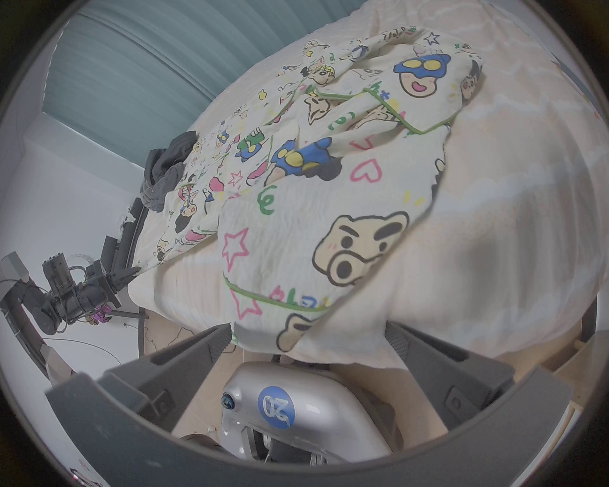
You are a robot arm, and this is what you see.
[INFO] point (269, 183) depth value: 11cm.
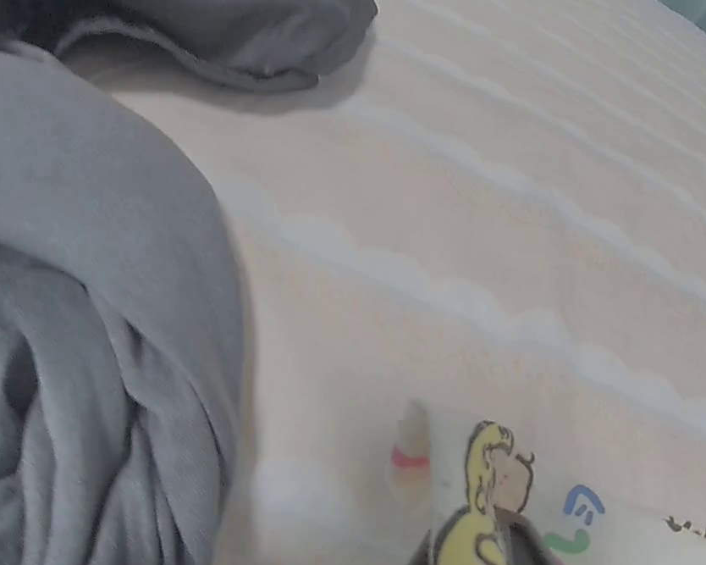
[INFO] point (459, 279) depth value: 15cm.
